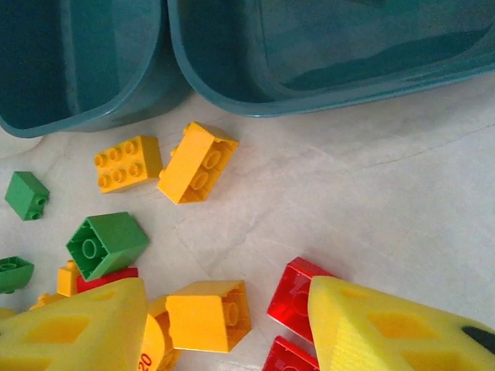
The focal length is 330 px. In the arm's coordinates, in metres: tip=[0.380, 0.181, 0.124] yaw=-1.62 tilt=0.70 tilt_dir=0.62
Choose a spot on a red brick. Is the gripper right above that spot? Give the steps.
Red brick: pixel (301, 297)
Where the gripper would land: (315, 242)
Offset right in the picture ≈ -0.003 m
Offset up in the picture ≈ -0.026 m
Picture right, in the arm's axes = (cos(yaw), sin(yaw)) = (cos(-1.62), sin(-1.62)) = (-0.049, -0.999)
Picture up, in the arm's axes = (-sin(yaw), cos(yaw)) = (0.999, -0.049)
Move = offset right × picture right + offset up × picture up = -0.003 × (-0.049, -0.999) + (-0.026) × (0.999, -0.049) = (-0.026, 0.004) m
New position = tip + move = (0.380, 0.181) + (-0.026, 0.004) = (0.354, 0.185) m
Distance to move = √((-0.026)² + 0.004²) = 0.026 m
Lined up (within 0.02 m)? 0.026 ≥ 0.02, so no
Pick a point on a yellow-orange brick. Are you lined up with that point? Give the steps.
Yellow-orange brick: pixel (208, 314)
Where the gripper would land: (315, 242)
Offset right in the picture ≈ -0.054 m
Offset up in the picture ≈ -0.040 m
Picture right, in the arm's axes = (cos(yaw), sin(yaw)) = (cos(-1.62), sin(-1.62)) = (-0.049, -0.999)
Picture up, in the arm's axes = (-sin(yaw), cos(yaw)) = (0.999, -0.049)
Move = offset right × picture right + offset up × picture up = -0.054 × (-0.049, -0.999) + (-0.040) × (0.999, -0.049) = (-0.037, 0.056) m
New position = tip + move = (0.380, 0.181) + (-0.037, 0.056) = (0.343, 0.237) m
Distance to move = √((-0.037)² + 0.056²) = 0.067 m
Lined up (within 0.02 m)? 0.067 ≥ 0.02, so no
